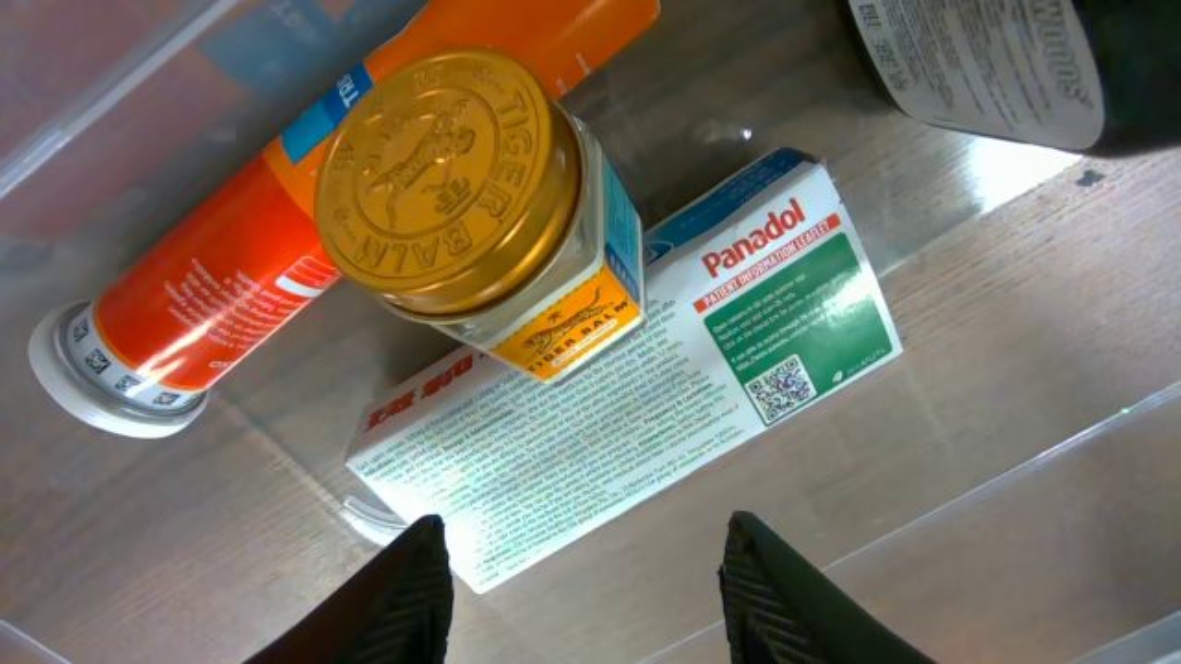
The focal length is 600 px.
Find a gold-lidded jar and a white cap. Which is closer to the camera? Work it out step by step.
Gold-lidded jar: pixel (453, 163), depth ≈ 8.6 cm
White cap: pixel (96, 406), depth ≈ 12.0 cm
Compare the depths: 8.6 < 12.0
Answer: gold-lidded jar
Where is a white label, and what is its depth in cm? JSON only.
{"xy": [982, 61], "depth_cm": 9.4}
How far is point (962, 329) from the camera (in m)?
0.170
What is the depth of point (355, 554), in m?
0.183
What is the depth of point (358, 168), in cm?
9.0
